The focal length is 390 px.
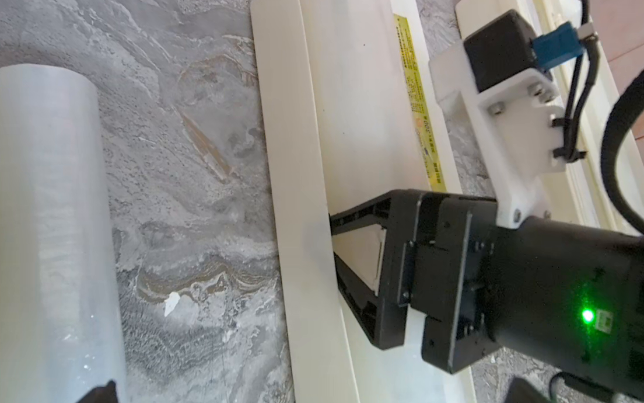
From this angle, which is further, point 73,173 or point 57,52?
point 57,52

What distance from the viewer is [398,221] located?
176 millimetres

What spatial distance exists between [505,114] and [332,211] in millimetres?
104

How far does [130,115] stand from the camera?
233mm

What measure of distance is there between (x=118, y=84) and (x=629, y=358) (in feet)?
0.89

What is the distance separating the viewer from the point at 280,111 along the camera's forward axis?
25.9 centimetres

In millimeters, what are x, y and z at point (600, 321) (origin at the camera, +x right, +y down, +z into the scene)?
(97, 39, 143)

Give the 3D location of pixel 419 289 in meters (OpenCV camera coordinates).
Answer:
(0.041, 0.035, 0.172)

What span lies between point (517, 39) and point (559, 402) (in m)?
0.36

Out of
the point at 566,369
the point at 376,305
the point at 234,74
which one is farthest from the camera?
the point at 234,74

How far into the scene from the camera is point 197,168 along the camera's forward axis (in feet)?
0.81

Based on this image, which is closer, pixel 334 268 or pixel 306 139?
pixel 334 268

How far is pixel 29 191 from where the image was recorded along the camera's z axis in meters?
0.16

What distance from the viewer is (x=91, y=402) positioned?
0.283 feet

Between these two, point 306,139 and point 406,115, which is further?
point 406,115

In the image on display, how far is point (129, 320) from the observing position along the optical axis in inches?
8.20

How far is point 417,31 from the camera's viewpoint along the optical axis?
36.1cm

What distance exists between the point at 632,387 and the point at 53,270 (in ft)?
0.70

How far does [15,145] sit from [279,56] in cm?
15.8

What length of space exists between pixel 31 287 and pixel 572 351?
0.21 metres

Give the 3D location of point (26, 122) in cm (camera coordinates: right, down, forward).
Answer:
(-12.8, -3.2, 16.4)

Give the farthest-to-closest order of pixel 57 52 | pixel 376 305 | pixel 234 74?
pixel 234 74 → pixel 57 52 → pixel 376 305

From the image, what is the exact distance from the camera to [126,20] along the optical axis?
0.25 meters
